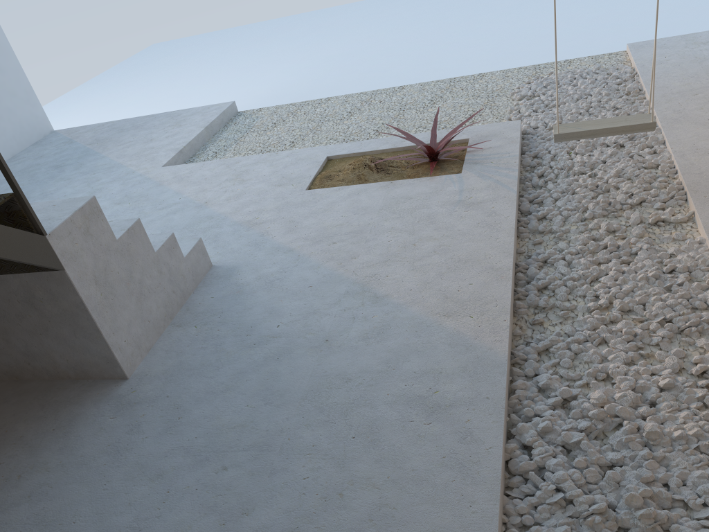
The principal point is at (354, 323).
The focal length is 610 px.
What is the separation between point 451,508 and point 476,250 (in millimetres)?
1476

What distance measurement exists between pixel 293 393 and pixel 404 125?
10.5ft

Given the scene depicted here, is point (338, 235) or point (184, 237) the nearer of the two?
point (338, 235)

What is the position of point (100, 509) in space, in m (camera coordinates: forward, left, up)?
(2.13, 0.89, -0.65)

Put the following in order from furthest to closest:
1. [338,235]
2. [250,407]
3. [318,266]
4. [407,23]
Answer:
[407,23], [338,235], [318,266], [250,407]

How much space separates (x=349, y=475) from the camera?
2009mm

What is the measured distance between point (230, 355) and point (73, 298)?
2.22ft

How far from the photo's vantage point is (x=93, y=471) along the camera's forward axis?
2.29 metres

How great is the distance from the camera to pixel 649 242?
9.37 feet

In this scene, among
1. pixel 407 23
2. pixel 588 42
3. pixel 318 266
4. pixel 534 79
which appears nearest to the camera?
pixel 318 266

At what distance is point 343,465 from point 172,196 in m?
3.07

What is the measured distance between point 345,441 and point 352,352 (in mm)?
488

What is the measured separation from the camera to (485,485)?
186 cm

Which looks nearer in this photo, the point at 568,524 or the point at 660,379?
the point at 568,524

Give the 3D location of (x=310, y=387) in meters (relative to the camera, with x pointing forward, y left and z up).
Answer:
(2.41, 0.17, -0.25)

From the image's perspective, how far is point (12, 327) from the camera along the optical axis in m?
2.69

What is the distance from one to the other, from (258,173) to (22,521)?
2936 mm

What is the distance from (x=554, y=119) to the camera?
4.29 metres

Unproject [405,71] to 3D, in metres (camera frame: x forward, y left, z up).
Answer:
(8.57, -0.71, 3.53)

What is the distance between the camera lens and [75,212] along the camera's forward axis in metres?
2.45

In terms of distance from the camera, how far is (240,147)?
5.37m

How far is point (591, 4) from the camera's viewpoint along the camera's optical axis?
30.5ft
